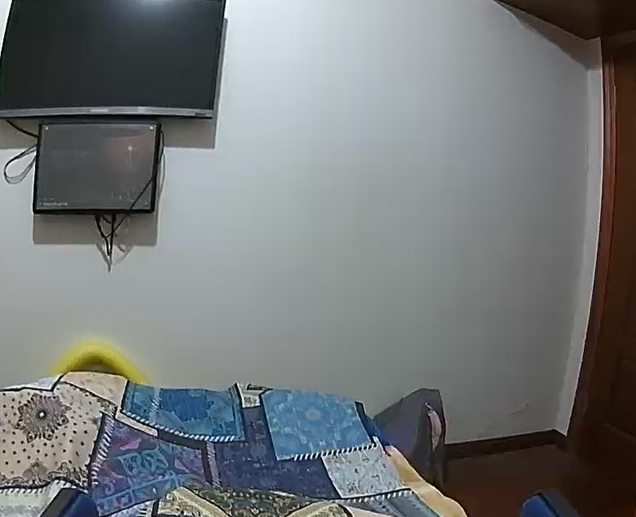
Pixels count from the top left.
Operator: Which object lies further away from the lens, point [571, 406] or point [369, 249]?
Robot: Point [571, 406] is farther.
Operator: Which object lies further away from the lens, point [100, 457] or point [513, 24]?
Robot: Point [513, 24] is farther.
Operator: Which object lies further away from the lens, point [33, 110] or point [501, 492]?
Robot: Point [501, 492] is farther.
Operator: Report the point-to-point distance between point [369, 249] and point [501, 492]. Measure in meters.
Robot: Approximately 1.09 meters.
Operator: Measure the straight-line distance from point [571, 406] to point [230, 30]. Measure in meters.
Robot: Just about 2.18 meters.
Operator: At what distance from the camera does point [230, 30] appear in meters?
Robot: 1.60 meters, roughly.
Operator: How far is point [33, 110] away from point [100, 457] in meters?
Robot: It comes to 1.17 meters.
